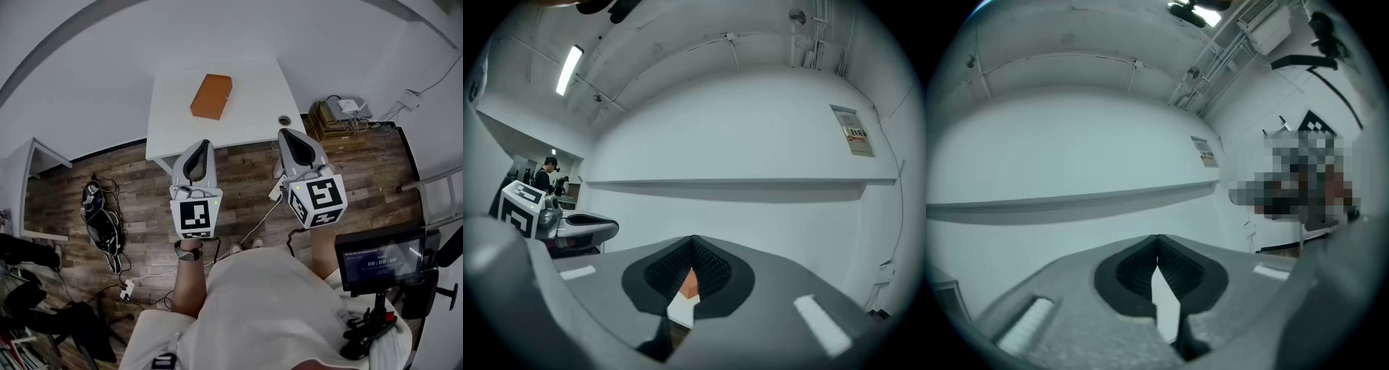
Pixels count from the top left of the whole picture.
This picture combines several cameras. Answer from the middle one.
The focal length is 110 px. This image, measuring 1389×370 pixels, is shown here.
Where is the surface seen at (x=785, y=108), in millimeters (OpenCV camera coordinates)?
(757, -622, 649)

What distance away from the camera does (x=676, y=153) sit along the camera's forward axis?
1007 mm

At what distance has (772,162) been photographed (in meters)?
0.638

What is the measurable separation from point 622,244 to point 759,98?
2.421 m

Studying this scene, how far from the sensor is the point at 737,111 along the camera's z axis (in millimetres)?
834

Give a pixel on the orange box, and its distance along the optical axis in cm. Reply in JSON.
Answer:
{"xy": [690, 284], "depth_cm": 49.8}

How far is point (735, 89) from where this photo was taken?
2.927ft

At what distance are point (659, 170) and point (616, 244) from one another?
1.462 metres

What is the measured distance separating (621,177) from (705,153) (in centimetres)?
121.2

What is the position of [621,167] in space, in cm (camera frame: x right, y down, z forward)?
(-106.5, -22.8, 141.1)

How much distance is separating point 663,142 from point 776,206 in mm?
1217

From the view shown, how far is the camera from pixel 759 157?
0.685 meters

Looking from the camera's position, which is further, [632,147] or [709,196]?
[632,147]

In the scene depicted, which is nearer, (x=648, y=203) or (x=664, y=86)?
(x=648, y=203)

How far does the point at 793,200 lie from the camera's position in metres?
0.656

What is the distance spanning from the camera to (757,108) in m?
0.759

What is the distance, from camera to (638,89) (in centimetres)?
145.6

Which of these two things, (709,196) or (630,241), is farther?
(630,241)
